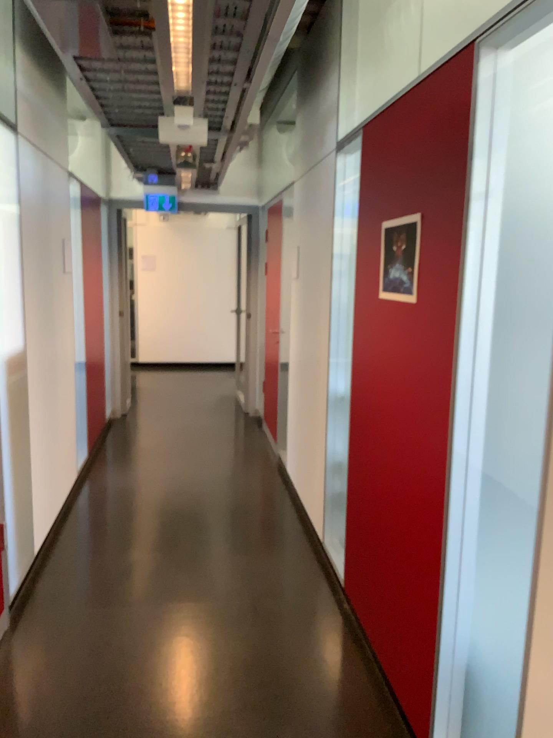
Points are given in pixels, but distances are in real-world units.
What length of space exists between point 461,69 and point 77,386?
3.49 metres

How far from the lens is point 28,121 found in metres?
3.00

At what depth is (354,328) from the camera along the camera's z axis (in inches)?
102

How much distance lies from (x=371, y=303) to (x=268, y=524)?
6.32ft

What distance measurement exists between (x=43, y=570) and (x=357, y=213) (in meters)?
2.34

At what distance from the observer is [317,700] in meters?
2.29

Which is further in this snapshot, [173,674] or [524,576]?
[173,674]

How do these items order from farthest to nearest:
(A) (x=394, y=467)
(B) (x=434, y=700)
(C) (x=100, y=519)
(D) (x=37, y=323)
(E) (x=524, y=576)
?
(C) (x=100, y=519) → (D) (x=37, y=323) → (A) (x=394, y=467) → (B) (x=434, y=700) → (E) (x=524, y=576)

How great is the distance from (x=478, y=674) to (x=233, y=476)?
10.1 ft

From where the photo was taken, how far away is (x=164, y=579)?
3.11 m

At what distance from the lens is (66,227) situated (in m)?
3.94

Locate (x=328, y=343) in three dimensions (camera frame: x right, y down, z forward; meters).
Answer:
(0.28, -0.09, 3.21)

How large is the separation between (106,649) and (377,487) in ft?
4.26

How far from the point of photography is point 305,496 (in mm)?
3561

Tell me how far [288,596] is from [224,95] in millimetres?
2314

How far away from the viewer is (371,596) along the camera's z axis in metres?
2.39

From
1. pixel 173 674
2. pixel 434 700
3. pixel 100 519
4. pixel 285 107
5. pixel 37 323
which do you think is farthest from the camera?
pixel 285 107

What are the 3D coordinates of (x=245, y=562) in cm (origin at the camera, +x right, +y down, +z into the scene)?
(-16, 108, 333)

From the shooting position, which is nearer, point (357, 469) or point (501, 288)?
point (501, 288)

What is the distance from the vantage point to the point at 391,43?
3109 millimetres

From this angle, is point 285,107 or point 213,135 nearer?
point 213,135

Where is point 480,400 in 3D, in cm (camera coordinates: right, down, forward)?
(57, 11, 173)

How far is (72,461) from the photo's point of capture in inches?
165
